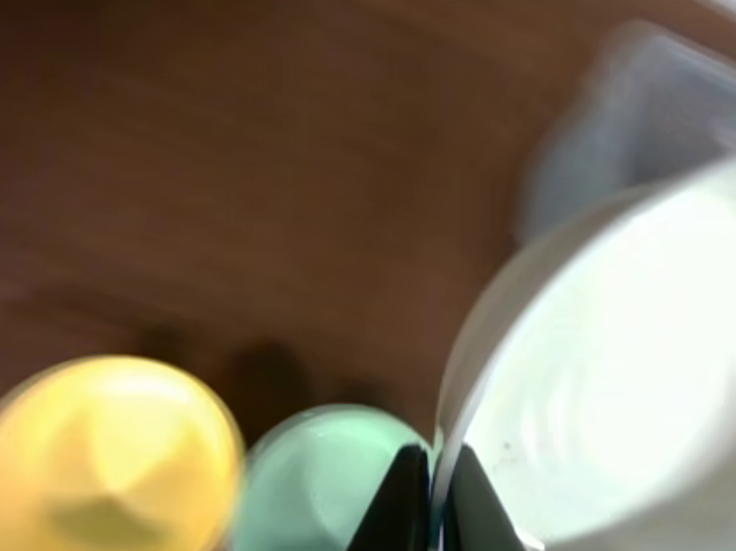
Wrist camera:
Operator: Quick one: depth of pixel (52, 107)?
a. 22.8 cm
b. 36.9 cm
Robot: b
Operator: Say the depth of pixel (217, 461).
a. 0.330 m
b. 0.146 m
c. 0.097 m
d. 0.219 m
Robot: a
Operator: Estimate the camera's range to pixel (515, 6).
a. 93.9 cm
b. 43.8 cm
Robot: b
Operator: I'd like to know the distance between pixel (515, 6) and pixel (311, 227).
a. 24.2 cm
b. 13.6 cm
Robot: a
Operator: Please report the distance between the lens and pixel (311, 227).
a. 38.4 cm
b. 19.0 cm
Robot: a
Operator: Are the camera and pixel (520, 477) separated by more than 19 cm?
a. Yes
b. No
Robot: b
